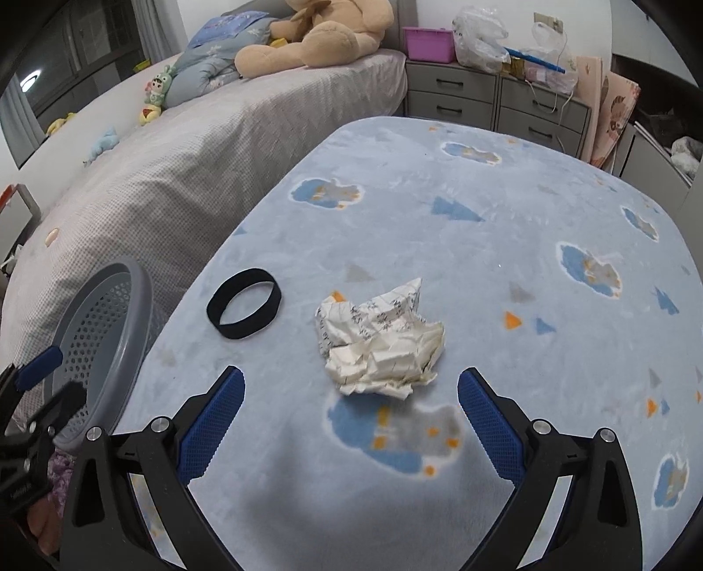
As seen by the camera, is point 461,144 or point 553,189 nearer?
point 553,189

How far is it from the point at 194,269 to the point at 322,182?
33.3cm

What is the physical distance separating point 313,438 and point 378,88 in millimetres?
1124

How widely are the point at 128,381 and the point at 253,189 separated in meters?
0.475

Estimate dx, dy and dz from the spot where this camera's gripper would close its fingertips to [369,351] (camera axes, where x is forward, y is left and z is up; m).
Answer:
(0.007, -0.008, 0.007)

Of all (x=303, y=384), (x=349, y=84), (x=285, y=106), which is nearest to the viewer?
(x=303, y=384)

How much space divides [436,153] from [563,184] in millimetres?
188

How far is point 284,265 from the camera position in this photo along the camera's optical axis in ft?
0.746

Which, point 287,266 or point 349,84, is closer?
point 287,266

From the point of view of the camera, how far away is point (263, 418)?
156mm

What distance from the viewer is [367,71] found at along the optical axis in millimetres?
734

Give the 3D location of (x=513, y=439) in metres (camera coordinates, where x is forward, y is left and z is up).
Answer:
(0.063, -0.049, -0.045)

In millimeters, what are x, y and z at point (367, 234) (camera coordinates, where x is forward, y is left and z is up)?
(237, -14, 53)

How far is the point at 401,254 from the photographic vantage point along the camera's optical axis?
0.717 ft

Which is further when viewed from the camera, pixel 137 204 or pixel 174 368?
pixel 137 204

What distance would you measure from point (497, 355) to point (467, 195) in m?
0.178

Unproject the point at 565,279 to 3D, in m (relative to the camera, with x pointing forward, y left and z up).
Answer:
(0.183, -0.188, 0.013)

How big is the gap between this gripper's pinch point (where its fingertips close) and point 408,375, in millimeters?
28

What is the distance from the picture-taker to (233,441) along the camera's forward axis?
14.7cm

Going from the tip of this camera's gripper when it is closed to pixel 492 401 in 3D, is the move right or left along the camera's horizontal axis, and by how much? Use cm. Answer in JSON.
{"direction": "right", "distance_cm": 5.0}

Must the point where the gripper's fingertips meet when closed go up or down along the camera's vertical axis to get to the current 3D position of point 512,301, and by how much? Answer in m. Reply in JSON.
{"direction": "up", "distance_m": 0.031}

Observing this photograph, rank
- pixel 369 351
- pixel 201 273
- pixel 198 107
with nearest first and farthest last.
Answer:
pixel 369 351, pixel 201 273, pixel 198 107

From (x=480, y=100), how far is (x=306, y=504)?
57.49 inches

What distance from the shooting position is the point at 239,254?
0.798ft

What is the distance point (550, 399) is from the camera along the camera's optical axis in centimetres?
13.5

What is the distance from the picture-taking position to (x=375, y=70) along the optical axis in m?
0.765

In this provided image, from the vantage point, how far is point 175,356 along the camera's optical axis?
18.8 cm
